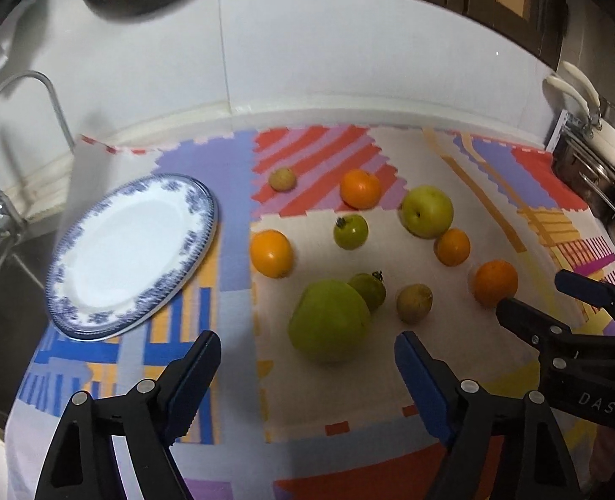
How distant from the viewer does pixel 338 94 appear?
0.351m

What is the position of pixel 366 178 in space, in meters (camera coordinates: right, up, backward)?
(0.056, 0.069, -0.239)

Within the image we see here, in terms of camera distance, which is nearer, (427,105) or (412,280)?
(412,280)

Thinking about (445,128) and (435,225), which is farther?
(445,128)

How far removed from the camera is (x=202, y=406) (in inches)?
5.35

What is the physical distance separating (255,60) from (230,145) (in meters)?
0.134

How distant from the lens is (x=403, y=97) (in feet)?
1.176

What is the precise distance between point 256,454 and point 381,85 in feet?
1.542

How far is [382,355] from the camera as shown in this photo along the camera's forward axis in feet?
0.529

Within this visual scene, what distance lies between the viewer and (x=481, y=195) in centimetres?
29.2

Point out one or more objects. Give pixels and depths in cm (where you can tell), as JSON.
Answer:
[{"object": "blue-rimmed white plate", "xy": [193, 198], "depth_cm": 25.6}, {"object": "curved faucet", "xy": [38, 75]}, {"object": "colourful patterned cloth", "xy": [395, 400], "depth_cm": 14.0}, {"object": "large green fruit", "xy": [330, 320], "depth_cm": 13.4}]

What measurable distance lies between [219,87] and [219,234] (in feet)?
0.797

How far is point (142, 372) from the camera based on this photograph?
14.6 cm

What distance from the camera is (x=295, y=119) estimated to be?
0.361m

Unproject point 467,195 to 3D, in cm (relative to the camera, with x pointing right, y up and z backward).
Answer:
(20.9, 7.4, -28.9)

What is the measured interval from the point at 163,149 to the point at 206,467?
41.1 cm

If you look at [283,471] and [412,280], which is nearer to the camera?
[283,471]

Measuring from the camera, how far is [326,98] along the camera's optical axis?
1.159 feet
